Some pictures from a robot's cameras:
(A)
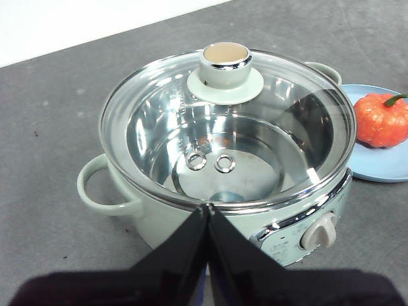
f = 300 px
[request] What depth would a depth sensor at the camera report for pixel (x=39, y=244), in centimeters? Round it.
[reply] About 36 cm.
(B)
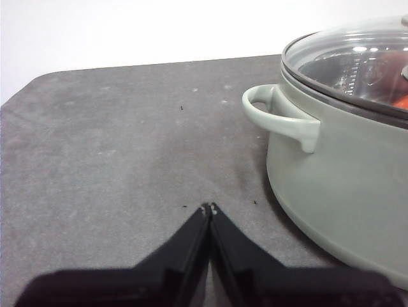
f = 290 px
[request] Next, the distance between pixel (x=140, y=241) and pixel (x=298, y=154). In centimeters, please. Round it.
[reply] About 16 cm.
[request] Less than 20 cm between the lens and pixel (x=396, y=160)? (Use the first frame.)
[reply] No.
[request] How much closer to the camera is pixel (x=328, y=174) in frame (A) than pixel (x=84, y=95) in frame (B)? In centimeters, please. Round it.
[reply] 35 cm.
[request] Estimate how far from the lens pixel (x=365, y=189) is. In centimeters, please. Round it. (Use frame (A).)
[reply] About 39 cm.
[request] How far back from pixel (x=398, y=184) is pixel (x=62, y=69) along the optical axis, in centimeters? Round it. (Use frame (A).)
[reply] About 25 cm.
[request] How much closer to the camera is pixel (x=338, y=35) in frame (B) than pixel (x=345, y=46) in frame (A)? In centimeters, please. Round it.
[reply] 32 cm.
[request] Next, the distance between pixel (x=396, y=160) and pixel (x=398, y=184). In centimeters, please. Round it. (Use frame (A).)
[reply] About 4 cm.
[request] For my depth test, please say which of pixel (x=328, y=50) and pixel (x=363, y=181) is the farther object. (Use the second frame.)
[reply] Pixel (x=328, y=50).
